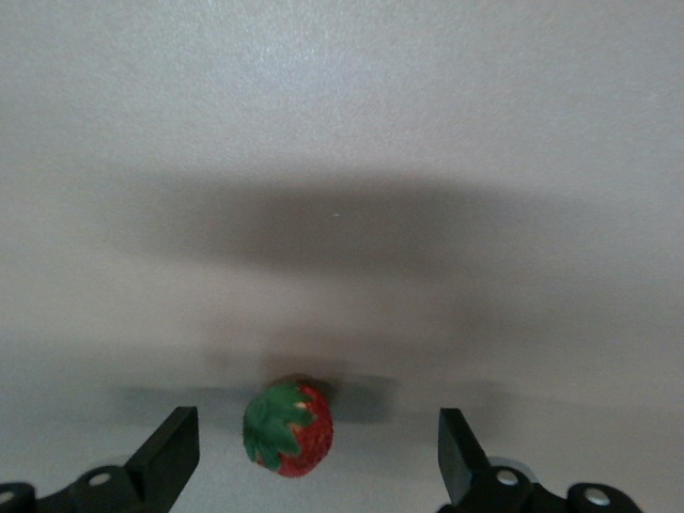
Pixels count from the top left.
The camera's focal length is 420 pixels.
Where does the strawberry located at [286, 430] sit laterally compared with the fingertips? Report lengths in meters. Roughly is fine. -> Maybe 0.01 m to the left.
